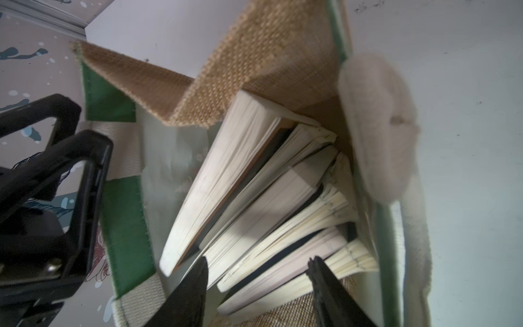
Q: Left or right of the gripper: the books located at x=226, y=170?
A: Left, as far as I can tell.
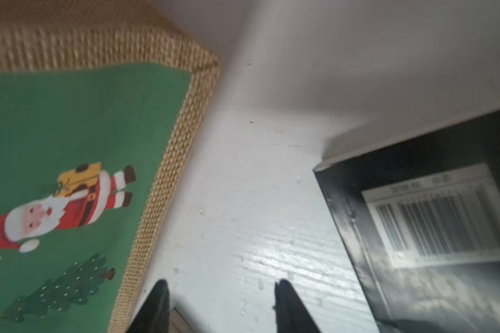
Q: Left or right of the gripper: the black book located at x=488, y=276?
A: Right, as far as I can tell.
